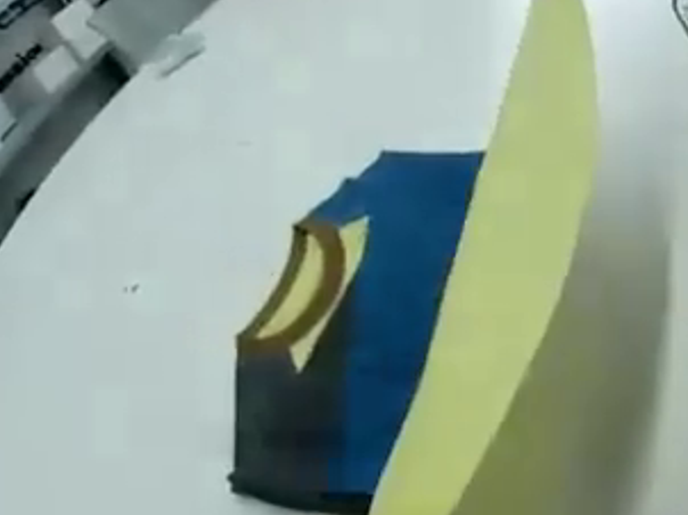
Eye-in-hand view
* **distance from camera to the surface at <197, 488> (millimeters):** 325
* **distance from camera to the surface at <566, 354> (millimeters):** 285
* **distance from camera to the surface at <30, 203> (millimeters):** 881
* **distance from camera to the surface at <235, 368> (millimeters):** 377
